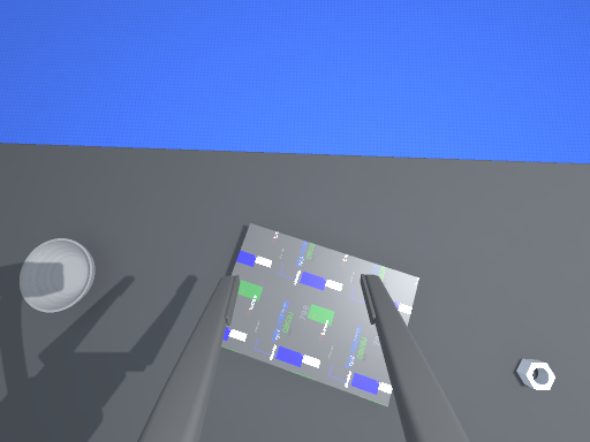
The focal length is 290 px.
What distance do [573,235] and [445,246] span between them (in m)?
0.19

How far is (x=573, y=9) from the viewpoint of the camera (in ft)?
5.11

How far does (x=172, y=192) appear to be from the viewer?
0.44 metres

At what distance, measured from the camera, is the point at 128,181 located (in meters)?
0.44

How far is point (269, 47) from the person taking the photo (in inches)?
60.88

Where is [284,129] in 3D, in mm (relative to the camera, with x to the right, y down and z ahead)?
(-56, -466, 1453)

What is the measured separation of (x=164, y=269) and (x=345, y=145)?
1194 mm

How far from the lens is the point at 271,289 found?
38.8 cm

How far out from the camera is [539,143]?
1415 mm

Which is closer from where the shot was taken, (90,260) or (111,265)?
(90,260)

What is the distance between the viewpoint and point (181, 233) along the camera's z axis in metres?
0.43

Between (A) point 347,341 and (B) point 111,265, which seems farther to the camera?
(B) point 111,265

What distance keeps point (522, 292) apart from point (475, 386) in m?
0.14

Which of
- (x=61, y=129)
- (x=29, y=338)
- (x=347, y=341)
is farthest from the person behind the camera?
(x=61, y=129)

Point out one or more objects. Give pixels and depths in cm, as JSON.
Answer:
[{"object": "bowl", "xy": [57, 275], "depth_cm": 41.4}, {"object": "book", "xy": [312, 312], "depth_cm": 38.1}, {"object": "nut", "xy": [542, 378], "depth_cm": 37.5}]

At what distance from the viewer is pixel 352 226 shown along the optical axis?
425 millimetres

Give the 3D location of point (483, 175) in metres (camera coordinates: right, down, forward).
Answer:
(0.288, -0.069, 0.436)

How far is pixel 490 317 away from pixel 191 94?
5.199 ft
